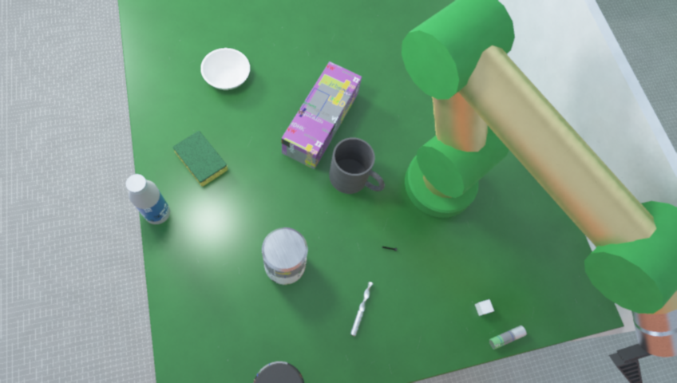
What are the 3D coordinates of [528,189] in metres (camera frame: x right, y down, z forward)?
(0.386, -0.004, 1.001)

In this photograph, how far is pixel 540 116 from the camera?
65.4 centimetres

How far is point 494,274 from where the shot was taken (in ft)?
3.04

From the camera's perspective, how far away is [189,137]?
0.95 meters

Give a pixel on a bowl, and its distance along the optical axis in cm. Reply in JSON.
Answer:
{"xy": [225, 69], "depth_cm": 103.6}

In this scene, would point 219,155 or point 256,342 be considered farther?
point 219,155

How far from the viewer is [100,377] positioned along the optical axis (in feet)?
5.22

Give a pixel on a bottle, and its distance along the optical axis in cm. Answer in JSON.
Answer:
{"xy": [148, 199], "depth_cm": 80.8}

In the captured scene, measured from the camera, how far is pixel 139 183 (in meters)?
0.78

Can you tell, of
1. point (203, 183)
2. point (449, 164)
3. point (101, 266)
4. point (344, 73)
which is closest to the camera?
point (449, 164)

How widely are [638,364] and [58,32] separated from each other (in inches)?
90.15

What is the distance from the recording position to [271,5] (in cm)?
111.6

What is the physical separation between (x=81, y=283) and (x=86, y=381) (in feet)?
1.06

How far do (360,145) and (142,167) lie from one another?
16.46 inches

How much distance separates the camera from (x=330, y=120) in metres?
0.94

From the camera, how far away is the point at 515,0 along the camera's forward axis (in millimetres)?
1059

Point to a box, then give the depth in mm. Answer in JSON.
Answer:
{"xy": [321, 115], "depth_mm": 947}

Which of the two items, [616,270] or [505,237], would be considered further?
[505,237]

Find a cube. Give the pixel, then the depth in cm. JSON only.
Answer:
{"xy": [484, 307], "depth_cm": 88.0}

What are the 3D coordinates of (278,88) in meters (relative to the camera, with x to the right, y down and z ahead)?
(-0.127, -0.216, 1.034)

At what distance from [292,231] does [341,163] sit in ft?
0.74
